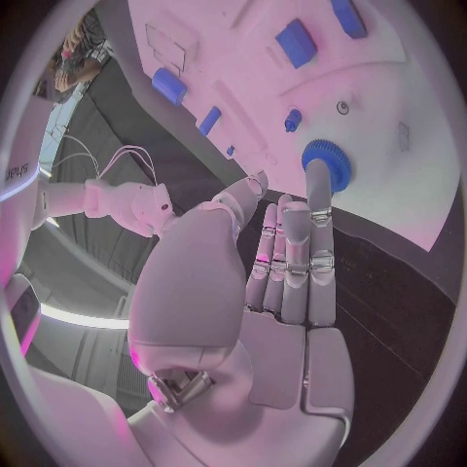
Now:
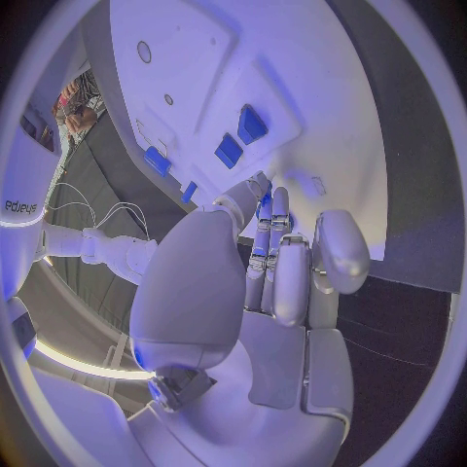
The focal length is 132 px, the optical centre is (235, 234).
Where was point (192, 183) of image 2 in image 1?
[214, 109]
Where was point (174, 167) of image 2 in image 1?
[190, 93]
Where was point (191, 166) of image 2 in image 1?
[215, 86]
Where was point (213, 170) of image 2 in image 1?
[250, 88]
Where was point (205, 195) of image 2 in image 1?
[230, 124]
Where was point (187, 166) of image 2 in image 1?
[209, 88]
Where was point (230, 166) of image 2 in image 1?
[298, 65]
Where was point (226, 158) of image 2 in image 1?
[295, 49]
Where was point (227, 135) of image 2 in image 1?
[296, 23]
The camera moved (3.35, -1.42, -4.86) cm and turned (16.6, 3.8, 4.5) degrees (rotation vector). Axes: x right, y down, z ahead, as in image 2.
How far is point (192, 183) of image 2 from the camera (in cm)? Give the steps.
Same point in image 1: (214, 109)
Lens distortion: too large to triangulate
Depth by eye ≈ 25.2 cm
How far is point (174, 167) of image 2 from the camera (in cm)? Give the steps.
Same point in image 1: (190, 93)
Lens distortion: too large to triangulate
Depth by eye ≈ 28.1 cm
